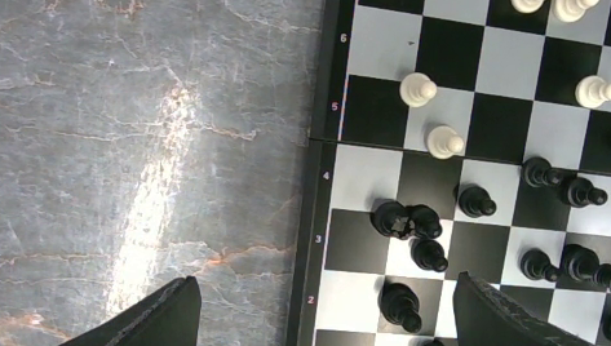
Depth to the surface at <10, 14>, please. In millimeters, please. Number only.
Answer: 268
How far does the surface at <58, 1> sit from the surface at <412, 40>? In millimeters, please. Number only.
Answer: 166
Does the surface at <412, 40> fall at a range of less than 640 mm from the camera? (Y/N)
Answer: Y
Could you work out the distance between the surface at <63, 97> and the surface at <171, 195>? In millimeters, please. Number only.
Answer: 68
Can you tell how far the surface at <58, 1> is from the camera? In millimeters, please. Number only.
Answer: 269
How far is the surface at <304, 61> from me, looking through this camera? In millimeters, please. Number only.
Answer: 282
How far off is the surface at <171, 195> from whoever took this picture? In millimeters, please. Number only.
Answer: 284
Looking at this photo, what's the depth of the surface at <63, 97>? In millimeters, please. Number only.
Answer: 274
